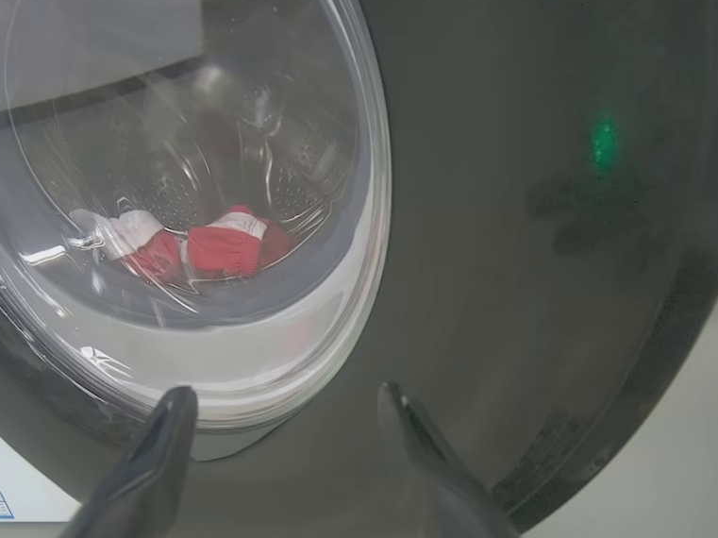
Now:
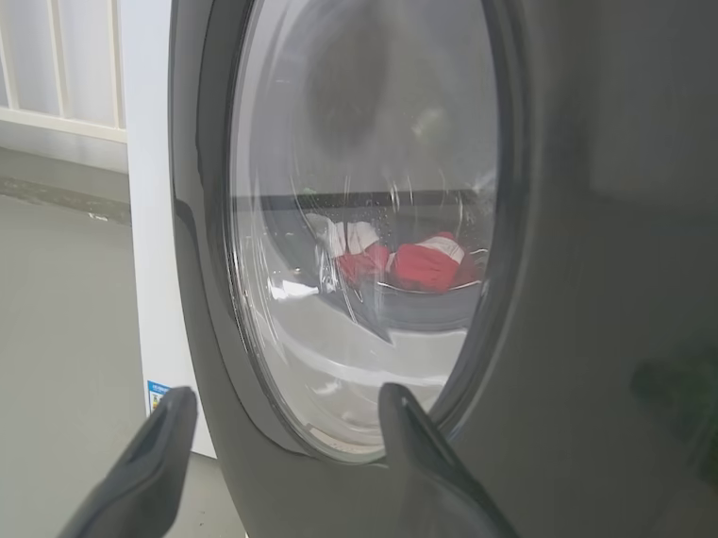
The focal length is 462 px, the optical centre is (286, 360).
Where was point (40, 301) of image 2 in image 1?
out of view
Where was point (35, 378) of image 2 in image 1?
out of view
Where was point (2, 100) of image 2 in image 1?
out of view
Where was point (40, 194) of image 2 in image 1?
out of view
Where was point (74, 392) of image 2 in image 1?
out of view
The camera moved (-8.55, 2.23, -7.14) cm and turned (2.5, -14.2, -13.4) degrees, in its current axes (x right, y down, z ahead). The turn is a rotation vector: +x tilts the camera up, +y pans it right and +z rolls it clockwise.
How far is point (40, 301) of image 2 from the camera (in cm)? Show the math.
In image 1: out of view, so can't triangulate
Estimated depth: about 103.9 cm
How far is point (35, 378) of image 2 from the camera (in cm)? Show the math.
In image 1: out of view, so can't triangulate
Estimated depth: about 83.2 cm
